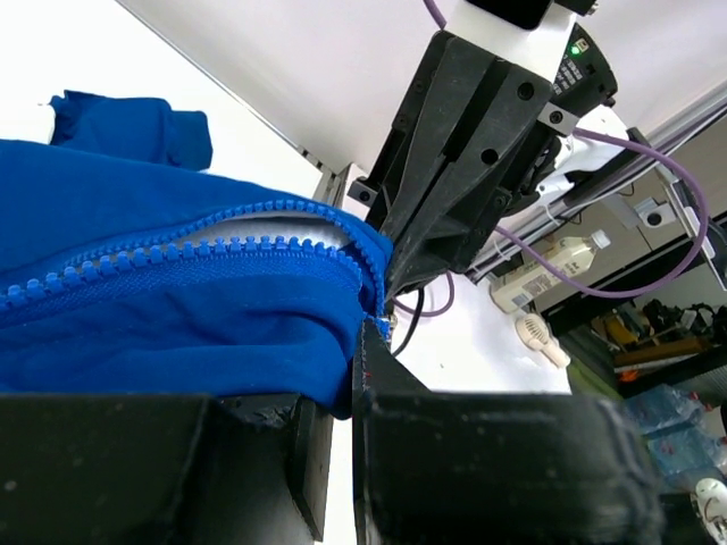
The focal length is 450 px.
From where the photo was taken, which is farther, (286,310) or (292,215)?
(292,215)

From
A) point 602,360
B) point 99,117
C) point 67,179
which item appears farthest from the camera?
point 602,360

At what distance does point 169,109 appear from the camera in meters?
0.438

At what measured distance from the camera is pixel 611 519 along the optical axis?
1.14 inches

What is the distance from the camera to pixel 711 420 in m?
3.488

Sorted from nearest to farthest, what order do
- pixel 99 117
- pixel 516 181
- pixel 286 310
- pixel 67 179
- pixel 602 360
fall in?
pixel 286 310, pixel 67 179, pixel 516 181, pixel 99 117, pixel 602 360

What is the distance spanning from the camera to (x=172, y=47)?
610 mm

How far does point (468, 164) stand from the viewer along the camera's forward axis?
0.193 meters

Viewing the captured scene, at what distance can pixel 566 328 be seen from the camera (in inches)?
147.05

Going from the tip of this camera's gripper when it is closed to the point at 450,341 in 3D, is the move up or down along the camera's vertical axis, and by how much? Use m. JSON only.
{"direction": "down", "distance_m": 0.081}

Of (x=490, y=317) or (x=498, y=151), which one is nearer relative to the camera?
(x=498, y=151)

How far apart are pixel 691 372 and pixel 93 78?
4471mm

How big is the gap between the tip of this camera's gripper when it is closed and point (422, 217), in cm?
6.2

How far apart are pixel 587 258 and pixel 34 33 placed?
81.9cm

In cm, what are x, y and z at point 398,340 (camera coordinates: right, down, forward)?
(4.6, 8.3, 58.9)

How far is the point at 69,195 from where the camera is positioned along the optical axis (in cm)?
13.8

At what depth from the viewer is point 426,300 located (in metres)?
0.695

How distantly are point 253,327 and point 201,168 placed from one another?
0.406 m

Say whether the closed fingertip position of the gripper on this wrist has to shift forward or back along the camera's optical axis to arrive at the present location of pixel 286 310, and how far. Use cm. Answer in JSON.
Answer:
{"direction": "back", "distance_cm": 2.9}

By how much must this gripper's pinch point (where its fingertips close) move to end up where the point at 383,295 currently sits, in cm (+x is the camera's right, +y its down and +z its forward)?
(1.3, -1.0, 1.2)

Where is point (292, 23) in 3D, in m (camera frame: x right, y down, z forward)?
(-0.102, -0.365, 0.637)

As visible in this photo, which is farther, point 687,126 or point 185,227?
point 687,126

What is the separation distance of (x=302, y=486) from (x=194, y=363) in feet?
0.151

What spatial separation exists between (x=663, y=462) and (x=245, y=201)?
436.3 centimetres

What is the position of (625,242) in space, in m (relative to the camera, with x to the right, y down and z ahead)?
(1.906, -0.250, 3.223)

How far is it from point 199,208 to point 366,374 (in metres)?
0.085

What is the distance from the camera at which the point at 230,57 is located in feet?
2.214
